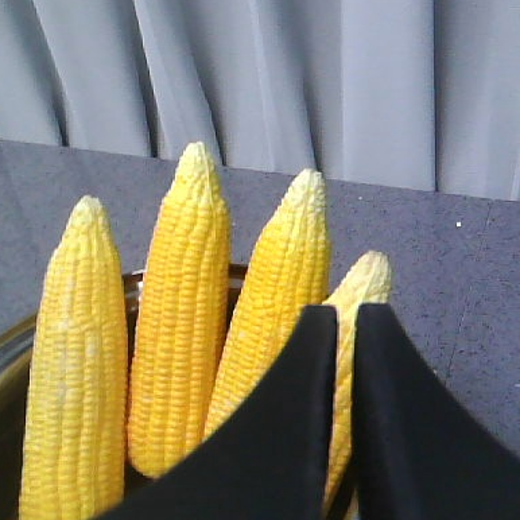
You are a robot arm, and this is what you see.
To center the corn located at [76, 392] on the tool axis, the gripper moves 5.3 in left and 5.8 in down.
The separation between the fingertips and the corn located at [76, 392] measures 10.7 in.
